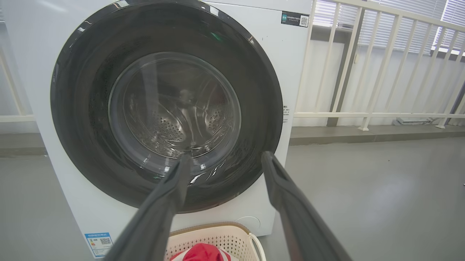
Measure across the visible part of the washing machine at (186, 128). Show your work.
Real size ≈ 59.8 cm
Endpoints: (39, 128), (290, 128)
Size in the image = 290 − 39 = 251 px
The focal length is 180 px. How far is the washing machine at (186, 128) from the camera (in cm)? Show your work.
Distance from the camera = focal length × real size / size in the image = 180 × 59.8 / 251 = 42.9 cm
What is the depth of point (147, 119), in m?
0.45
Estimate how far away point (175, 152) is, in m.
0.49
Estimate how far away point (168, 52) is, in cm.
34.9
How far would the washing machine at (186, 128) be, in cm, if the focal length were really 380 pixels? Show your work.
Distance from the camera = focal length × real size / size in the image = 380 × 59.8 / 251 = 90.5 cm
